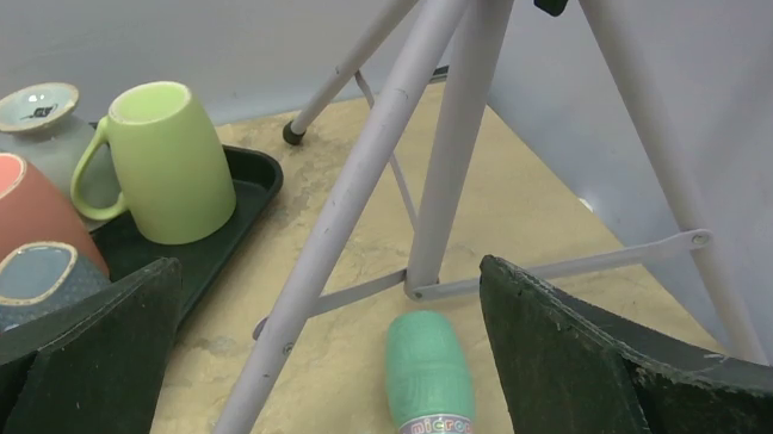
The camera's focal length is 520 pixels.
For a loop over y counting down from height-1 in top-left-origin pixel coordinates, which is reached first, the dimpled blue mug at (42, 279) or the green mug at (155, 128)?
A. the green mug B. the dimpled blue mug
B. the dimpled blue mug
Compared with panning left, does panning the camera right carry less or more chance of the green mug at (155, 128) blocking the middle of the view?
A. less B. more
A. less
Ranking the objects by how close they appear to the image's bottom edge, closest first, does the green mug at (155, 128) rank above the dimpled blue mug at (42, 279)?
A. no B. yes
A. no
